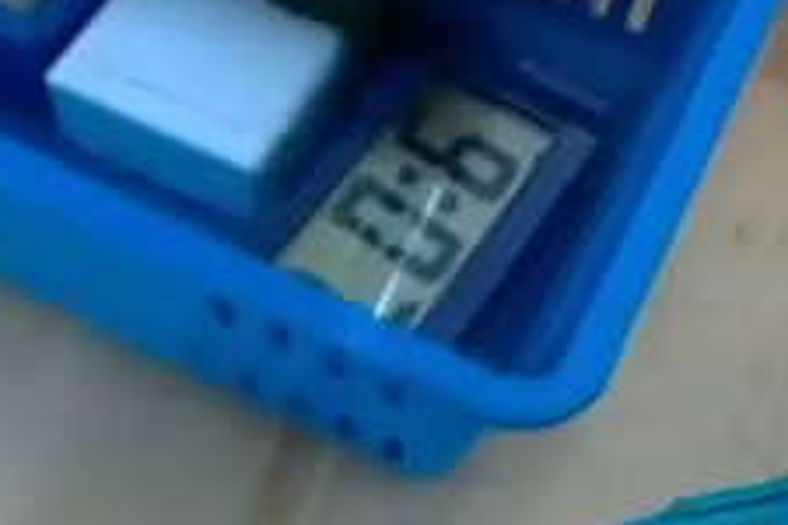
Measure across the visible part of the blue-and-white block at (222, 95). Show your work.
Real size ≈ 3.6 cm
Opposite edges: (86, 30), (307, 135)
Size in the image = √((307 − 86)² + (135 − 30)²) = 245 px
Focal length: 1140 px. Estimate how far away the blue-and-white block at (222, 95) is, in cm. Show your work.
Distance from the camera = focal length × real size ÷ size in the image = 1140 × 3.6 ÷ 245 = 16.8 cm
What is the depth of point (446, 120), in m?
0.180
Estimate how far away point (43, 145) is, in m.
0.174
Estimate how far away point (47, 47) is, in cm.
16.7
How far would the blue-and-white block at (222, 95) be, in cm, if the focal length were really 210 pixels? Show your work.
Distance from the camera = focal length × real size ÷ size in the image = 210 × 3.6 ÷ 245 = 3.1 cm
